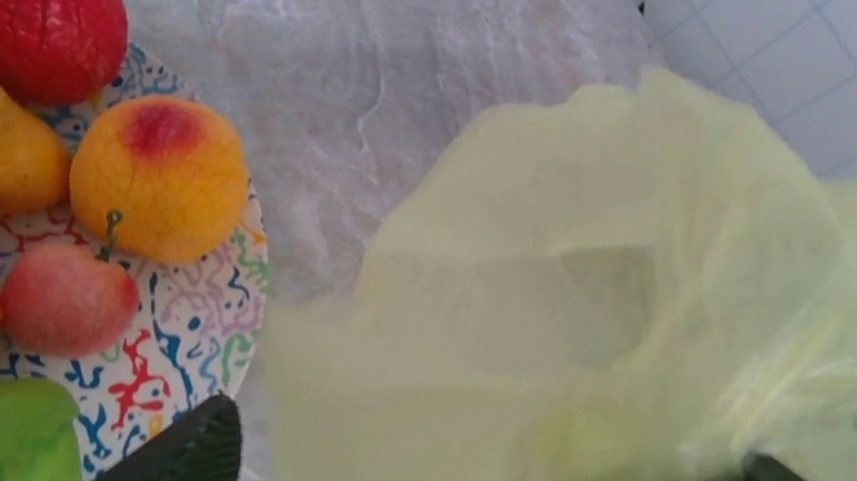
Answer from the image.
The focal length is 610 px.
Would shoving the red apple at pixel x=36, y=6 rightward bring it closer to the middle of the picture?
yes

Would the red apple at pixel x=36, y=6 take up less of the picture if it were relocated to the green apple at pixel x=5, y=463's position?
no

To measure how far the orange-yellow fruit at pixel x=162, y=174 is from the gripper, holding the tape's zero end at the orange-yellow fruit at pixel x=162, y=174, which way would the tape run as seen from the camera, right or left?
right

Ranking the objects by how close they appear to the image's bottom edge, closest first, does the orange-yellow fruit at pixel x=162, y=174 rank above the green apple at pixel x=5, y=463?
no

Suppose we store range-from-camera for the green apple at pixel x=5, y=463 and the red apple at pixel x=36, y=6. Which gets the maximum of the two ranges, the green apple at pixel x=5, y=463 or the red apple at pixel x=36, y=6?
the red apple

